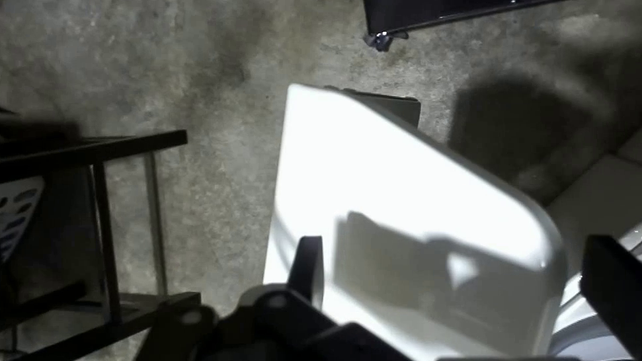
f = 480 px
<question>I'd like the distance from the camera to the point at x=9, y=198.</question>
<answer>about 1.23 m</answer>
<question>Find the black metal stand. Give the pixel, then the depth in m.</question>
<answer>x=103, y=237, 1.02 m</answer>
<question>How far off is the point at x=36, y=120 from whoever took this picture?</question>
<answer>about 1.34 m</answer>
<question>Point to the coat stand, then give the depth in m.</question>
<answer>can't see any coat stand</answer>
